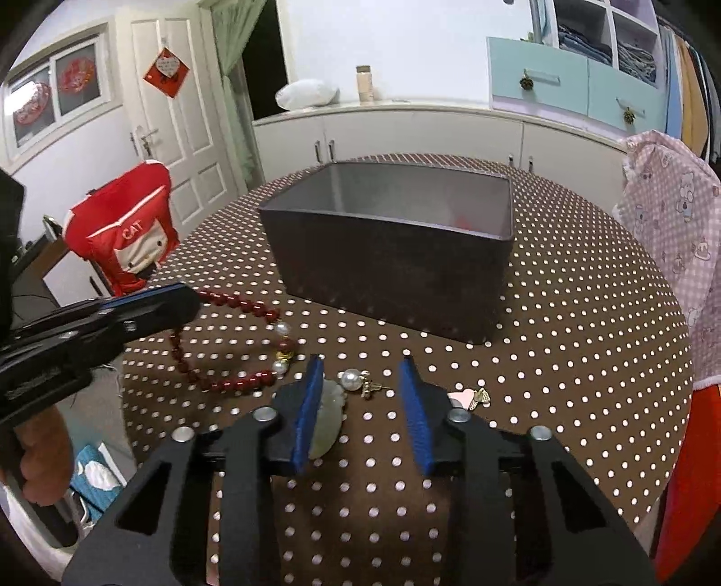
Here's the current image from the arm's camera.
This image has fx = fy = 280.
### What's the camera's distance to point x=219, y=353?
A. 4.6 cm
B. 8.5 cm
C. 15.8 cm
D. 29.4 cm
C

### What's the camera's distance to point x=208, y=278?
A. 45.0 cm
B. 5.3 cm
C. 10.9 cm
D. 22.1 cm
D

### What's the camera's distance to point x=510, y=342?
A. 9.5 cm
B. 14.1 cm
B

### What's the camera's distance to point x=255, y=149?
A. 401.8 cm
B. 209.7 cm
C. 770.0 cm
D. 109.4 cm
B

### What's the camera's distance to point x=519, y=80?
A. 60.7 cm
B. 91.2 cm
A

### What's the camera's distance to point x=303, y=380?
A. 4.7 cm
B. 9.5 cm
B

